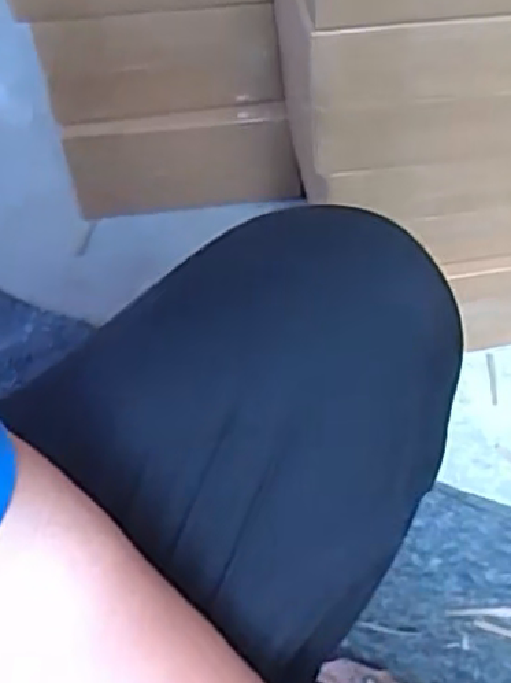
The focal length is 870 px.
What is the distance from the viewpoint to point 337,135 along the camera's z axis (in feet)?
2.037

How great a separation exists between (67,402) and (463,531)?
47.0cm

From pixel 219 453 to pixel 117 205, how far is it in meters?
0.657

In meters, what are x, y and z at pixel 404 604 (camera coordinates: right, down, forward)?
(0.121, 0.207, 0.710)

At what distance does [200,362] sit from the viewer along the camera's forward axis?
36.0 cm

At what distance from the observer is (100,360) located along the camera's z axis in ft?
1.250

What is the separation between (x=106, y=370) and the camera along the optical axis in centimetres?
37.6

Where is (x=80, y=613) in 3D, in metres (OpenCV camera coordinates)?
(-0.052, 0.081, 0.282)

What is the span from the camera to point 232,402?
1.158 feet

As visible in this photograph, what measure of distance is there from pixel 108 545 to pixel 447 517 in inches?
20.35

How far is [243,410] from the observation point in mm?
352

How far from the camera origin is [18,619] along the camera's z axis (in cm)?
27.5

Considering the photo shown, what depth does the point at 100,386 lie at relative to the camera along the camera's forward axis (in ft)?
1.225

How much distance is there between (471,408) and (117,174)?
1.451 ft

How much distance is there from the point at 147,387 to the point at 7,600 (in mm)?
111

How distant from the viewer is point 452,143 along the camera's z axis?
646 mm

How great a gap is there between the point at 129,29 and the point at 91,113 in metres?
0.120

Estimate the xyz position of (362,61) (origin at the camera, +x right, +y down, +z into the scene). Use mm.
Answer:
(75, -198, 590)
